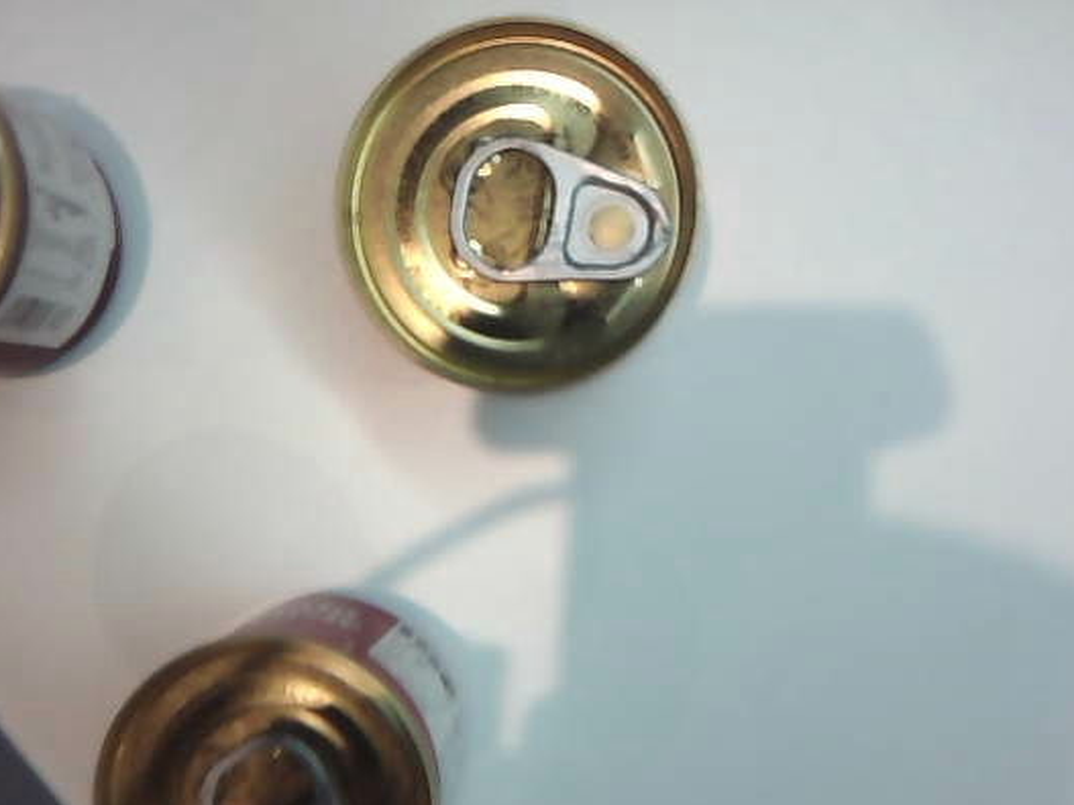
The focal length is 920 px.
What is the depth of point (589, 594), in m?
0.179
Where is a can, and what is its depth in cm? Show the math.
Position in the image: (518, 178)
Edges: (341, 204), (695, 204)
Apparent span = 695 − 341 = 354 px
Actual span ≈ 5.4 cm
Distance from the camera = focal length × actual span ÷ apparent span = 920 × 5.4 ÷ 354 = 14.0 cm
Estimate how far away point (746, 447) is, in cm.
17.5
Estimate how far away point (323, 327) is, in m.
0.179
